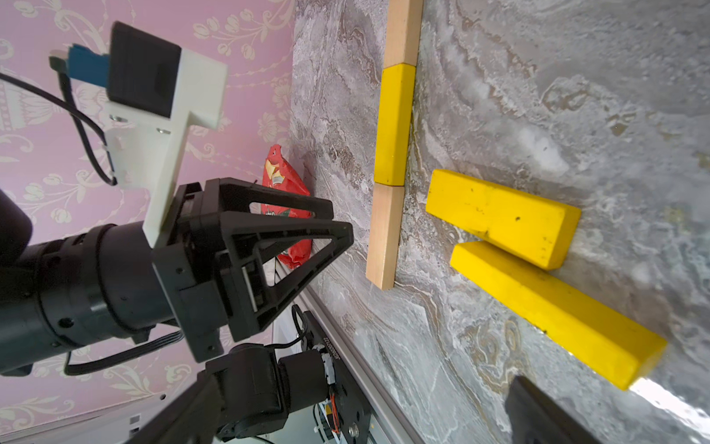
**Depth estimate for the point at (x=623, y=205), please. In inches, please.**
5.1

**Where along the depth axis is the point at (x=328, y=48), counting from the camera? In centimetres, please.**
38.6

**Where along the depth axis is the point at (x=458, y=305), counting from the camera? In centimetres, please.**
21.3

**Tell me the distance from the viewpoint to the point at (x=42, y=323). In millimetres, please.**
144

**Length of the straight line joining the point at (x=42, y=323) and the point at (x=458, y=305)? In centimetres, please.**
23.5

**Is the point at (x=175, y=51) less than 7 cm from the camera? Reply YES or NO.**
NO

